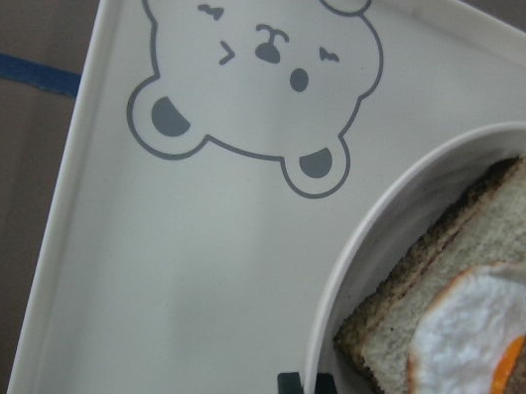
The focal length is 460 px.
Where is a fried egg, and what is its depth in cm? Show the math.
Position in the image: (466, 341)
Edges: (415, 332), (510, 371)
Apparent size = √((510 - 415)² + (371 - 332)²) = 103 px
Actual size ≈ 3.5 cm
Distance = focal length × actual size / apparent size = 460 × 3.5 / 103 = 15.6 cm
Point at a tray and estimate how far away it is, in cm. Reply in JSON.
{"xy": [193, 246], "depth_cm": 20.3}
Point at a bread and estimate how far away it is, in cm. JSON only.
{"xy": [497, 221], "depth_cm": 17.6}
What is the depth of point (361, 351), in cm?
16.8
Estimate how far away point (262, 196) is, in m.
0.21
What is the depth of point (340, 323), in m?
0.18
